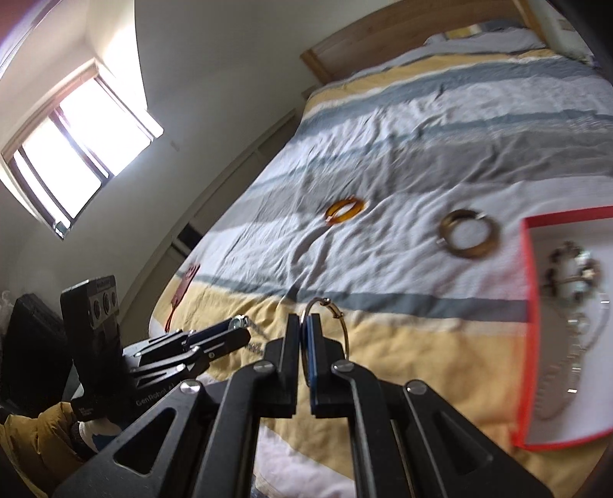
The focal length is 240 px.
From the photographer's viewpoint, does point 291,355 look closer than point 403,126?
Yes

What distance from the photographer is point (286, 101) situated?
190.6 cm

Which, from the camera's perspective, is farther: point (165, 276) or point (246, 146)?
point (246, 146)

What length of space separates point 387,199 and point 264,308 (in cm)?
26.6

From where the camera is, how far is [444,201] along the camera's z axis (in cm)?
28.4

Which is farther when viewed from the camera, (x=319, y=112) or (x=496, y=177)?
(x=319, y=112)

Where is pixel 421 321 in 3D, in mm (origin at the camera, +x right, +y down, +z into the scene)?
(113, 70, 204)

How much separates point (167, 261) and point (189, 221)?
0.29 m

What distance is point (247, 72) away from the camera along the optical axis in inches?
62.08

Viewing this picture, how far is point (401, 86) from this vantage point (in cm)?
83.3

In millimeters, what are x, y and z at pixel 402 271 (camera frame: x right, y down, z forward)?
(112, 25, 257)

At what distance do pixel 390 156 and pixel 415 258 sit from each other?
0.28 meters

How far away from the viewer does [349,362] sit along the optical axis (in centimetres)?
7.9

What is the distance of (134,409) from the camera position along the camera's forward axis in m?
0.10

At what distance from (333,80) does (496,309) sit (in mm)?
1928

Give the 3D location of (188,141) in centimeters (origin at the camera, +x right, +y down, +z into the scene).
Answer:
(-78.1, -72.5, 131.8)

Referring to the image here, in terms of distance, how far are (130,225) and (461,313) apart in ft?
4.90

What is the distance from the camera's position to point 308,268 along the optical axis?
1.226 feet

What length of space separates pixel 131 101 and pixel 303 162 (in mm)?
1381

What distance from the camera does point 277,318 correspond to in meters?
0.33

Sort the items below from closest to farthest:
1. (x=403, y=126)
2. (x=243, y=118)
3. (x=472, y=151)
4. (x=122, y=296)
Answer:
(x=472, y=151) → (x=403, y=126) → (x=122, y=296) → (x=243, y=118)

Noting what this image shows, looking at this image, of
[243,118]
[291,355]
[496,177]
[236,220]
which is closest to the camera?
[291,355]

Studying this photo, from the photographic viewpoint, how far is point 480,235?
8.68 inches
